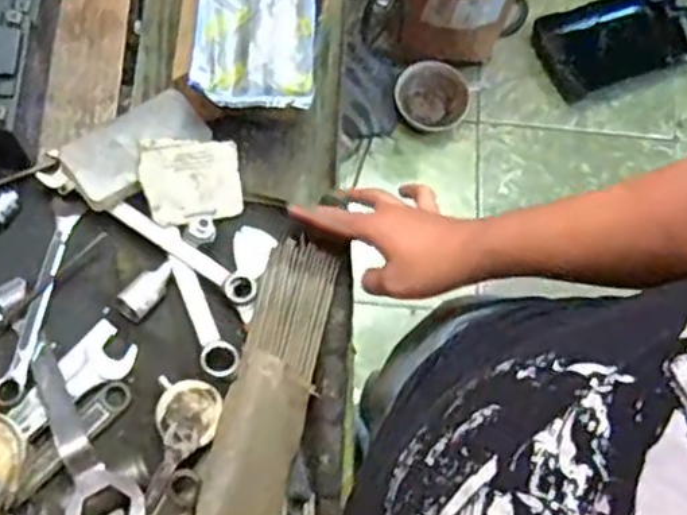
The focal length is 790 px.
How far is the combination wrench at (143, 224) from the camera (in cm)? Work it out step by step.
Edges: (46, 162), (253, 299)
Real size across the view ≈ 21.9 cm
Size in the image = √((253 − 46)² + (299 − 162)²) = 248 px
Depth = focal length × real size ÷ size in the image = 790 × 21.9 ÷ 248 = 69.8 cm
